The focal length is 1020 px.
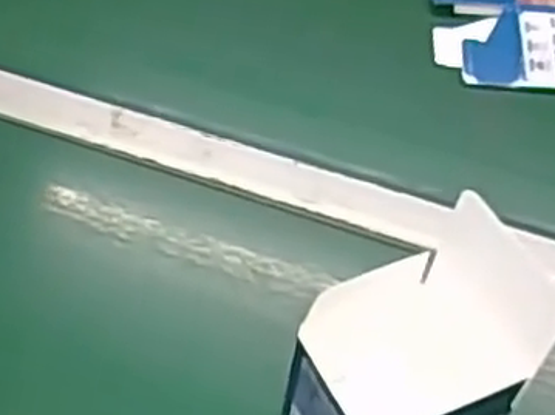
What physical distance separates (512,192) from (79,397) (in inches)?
13.47

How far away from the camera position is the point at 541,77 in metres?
0.79

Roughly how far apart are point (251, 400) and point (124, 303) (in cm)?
10.4

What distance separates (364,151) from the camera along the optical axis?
2.629 feet

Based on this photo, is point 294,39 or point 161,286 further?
point 294,39

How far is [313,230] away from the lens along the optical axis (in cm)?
70.5

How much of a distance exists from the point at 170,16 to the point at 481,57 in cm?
26.2

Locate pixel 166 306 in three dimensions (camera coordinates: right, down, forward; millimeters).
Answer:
(-75, 66, 685)

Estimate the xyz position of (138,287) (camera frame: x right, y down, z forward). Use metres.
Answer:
(-0.094, 0.054, 0.685)

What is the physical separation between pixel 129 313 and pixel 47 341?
58 millimetres

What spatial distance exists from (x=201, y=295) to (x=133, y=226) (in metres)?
0.07

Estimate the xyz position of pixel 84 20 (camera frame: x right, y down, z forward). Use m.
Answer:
(-0.168, -0.163, 0.871)

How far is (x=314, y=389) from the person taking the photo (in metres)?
0.57

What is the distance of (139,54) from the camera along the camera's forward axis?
85.6 cm

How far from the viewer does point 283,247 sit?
69.5cm

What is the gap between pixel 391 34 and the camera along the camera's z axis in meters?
0.82

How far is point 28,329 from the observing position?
0.68m

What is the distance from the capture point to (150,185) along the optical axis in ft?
2.33

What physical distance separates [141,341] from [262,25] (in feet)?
1.01

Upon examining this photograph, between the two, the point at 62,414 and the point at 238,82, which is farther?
the point at 238,82
